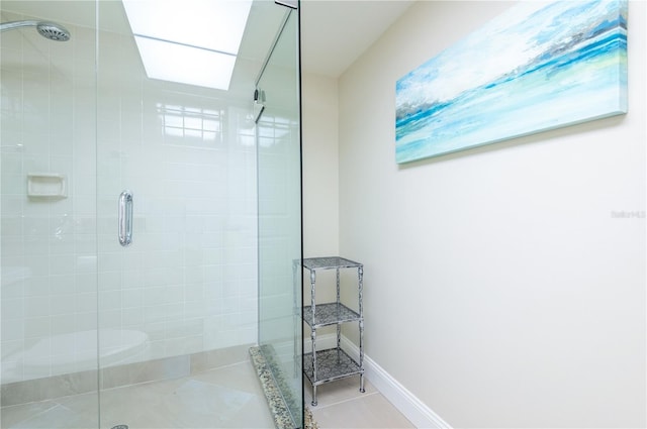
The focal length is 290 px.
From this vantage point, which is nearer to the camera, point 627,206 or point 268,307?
point 627,206

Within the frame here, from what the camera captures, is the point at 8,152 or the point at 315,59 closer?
the point at 8,152

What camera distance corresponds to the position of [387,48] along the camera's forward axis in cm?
179

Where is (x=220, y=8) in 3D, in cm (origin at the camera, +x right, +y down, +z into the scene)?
(-61, -123, 171)

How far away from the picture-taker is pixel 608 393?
85cm

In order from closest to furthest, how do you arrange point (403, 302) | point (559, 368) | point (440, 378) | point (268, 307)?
point (559, 368), point (440, 378), point (403, 302), point (268, 307)

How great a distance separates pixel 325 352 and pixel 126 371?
1.30 metres

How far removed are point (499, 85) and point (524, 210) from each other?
0.49 meters

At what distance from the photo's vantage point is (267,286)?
79.4 inches

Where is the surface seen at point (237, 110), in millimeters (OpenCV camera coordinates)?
(-619, -746, 2043)

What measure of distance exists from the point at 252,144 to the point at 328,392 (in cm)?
178

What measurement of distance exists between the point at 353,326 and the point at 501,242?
4.48 feet

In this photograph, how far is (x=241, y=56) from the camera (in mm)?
1981

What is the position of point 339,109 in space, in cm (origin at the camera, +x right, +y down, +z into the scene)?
(13, -88, 240)

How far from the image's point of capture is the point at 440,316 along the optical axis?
1433 millimetres

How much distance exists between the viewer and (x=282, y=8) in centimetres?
146

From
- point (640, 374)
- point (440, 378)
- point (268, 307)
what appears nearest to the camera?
point (640, 374)

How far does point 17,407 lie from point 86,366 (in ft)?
1.11

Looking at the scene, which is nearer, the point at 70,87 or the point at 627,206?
the point at 627,206

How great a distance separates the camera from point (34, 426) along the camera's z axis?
4.86ft

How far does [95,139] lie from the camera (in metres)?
1.74

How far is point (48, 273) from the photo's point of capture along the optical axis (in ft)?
5.49

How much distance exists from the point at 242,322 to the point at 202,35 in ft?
6.56
